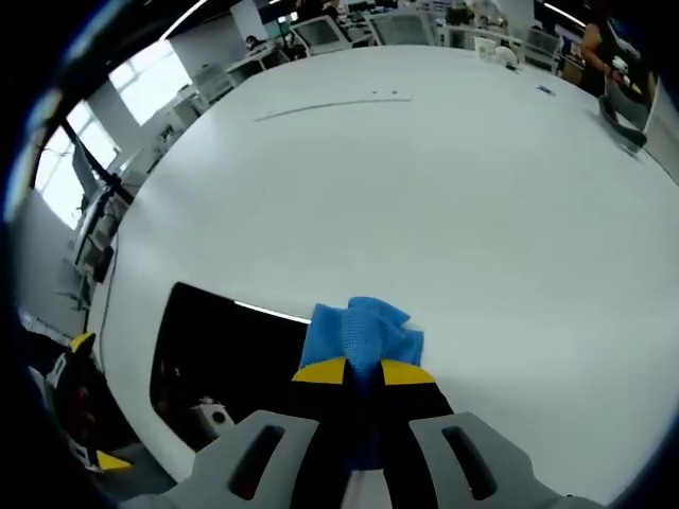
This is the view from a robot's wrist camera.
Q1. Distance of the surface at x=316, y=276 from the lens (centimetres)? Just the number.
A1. 16.6

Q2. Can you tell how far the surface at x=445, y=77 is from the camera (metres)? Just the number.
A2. 0.308

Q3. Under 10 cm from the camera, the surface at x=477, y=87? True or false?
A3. False.

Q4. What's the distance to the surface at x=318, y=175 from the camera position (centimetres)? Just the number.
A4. 21.8

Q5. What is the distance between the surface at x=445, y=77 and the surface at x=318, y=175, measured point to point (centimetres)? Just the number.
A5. 36.7

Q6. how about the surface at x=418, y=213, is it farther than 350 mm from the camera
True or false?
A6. False.

